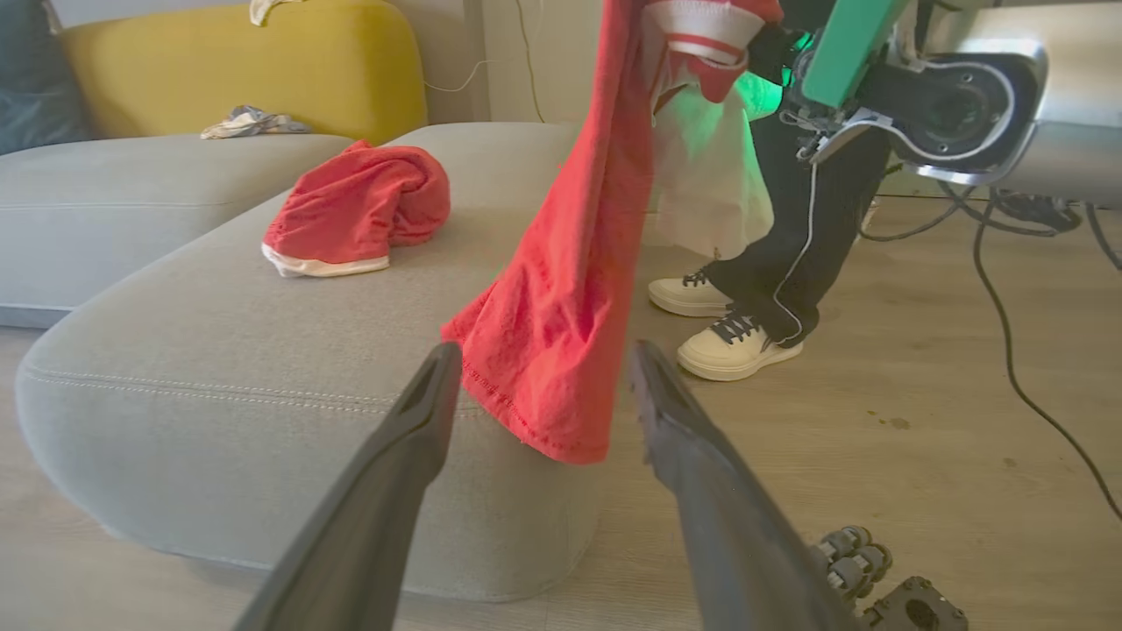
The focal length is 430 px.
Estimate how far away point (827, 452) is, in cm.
69.1
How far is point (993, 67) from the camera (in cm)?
15.8
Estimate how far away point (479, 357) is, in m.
0.314
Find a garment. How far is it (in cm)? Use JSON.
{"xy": [368, 204], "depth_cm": 41.5}
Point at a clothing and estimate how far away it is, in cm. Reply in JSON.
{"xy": [777, 279], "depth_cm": 75.4}
